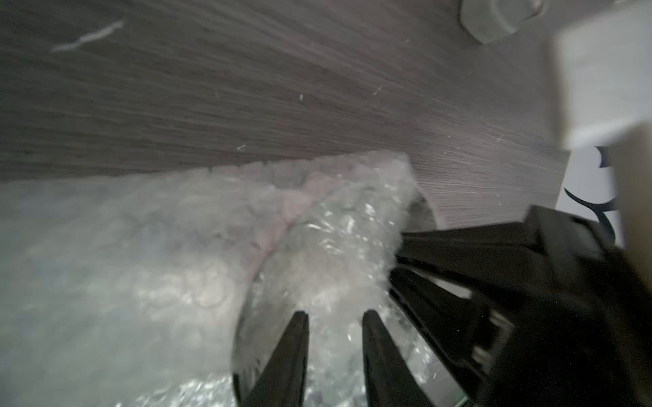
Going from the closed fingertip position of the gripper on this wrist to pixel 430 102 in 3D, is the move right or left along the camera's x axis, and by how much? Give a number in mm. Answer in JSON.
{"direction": "right", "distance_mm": 81}

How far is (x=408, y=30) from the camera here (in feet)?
0.507

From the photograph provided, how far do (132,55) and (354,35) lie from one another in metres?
0.108

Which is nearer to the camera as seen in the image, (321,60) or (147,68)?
(147,68)

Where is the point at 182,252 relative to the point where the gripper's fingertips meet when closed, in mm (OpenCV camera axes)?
(-64, -28, 4)

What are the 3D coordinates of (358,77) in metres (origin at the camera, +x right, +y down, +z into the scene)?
(0.017, -0.069, 0.141)

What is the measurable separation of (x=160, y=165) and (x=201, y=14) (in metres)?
0.061

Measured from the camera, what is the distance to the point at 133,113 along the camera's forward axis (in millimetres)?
89

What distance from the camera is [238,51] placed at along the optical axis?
0.103m

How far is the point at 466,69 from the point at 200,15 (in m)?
0.208

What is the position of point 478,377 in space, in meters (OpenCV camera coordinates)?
(0.058, 0.065, 0.088)

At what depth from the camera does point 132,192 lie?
9.4cm

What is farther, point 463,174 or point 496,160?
point 496,160

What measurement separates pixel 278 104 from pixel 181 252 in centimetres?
8.0

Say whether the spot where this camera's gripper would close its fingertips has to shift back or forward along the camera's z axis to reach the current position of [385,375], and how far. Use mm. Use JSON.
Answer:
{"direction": "back", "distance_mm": 32}

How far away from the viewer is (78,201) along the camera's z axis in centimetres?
8.6

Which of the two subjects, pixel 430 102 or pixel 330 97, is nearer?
pixel 330 97

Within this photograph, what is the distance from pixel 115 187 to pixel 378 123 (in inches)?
5.66

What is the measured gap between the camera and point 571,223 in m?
0.092

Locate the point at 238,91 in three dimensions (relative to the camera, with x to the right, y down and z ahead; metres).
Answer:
(-0.043, -0.047, 0.107)

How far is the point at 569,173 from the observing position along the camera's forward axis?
19.60 inches

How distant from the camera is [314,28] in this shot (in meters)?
0.120

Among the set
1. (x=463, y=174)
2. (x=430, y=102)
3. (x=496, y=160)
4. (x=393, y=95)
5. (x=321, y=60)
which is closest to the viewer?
(x=321, y=60)

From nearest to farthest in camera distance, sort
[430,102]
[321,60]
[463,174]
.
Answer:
[321,60] < [430,102] < [463,174]

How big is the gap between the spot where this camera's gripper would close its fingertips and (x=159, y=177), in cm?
9.4

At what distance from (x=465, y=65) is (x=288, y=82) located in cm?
16.9

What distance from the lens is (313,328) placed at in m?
0.120
